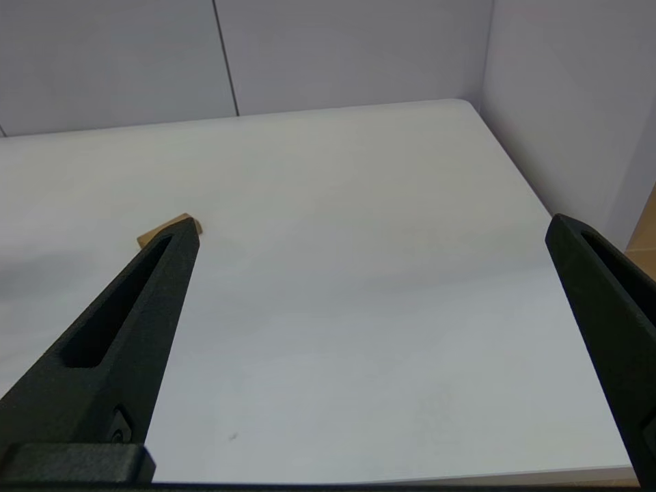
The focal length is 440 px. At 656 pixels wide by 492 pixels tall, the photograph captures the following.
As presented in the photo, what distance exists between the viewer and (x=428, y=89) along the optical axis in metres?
0.683

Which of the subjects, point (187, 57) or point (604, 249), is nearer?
point (604, 249)

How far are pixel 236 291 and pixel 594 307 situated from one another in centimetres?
32.3

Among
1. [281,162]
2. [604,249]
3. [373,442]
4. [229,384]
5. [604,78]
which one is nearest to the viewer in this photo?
[604,249]

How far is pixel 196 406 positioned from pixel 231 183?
0.992 ft

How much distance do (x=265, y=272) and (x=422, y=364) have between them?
166mm

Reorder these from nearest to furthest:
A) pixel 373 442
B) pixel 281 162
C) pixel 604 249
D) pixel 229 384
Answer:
pixel 604 249 → pixel 373 442 → pixel 229 384 → pixel 281 162

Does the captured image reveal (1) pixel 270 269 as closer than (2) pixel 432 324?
No

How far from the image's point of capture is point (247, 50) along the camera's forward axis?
63.9cm

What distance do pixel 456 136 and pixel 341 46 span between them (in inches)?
8.43

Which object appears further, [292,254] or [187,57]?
[187,57]

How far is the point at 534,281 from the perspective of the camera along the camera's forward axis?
1.204 ft

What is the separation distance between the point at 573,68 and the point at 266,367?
1.227 ft

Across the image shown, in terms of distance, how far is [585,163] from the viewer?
38.6cm

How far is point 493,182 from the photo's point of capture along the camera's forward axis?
19.39 inches

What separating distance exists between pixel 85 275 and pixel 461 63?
57.6 centimetres

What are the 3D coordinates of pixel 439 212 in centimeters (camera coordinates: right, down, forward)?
(11.5, -3.4, 45.6)

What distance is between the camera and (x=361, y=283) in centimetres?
38.2

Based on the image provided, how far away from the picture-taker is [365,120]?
650 mm

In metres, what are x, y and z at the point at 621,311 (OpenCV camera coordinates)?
(0.058, 0.013, 0.086)

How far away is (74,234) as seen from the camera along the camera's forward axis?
18.78 inches

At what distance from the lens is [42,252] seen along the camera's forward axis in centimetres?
45.5

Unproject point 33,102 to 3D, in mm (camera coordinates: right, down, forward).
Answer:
(-454, -221, 680)
